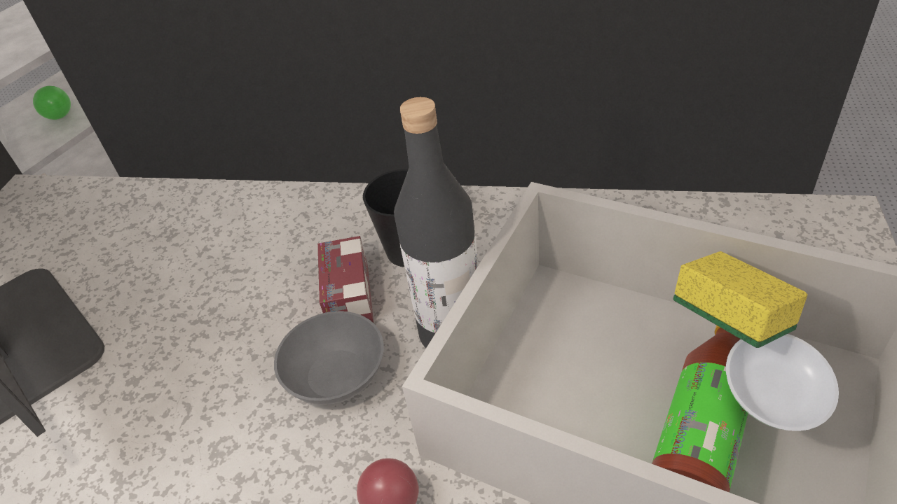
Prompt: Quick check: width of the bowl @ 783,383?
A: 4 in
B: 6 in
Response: A

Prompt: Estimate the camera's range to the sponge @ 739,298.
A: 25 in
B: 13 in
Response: A

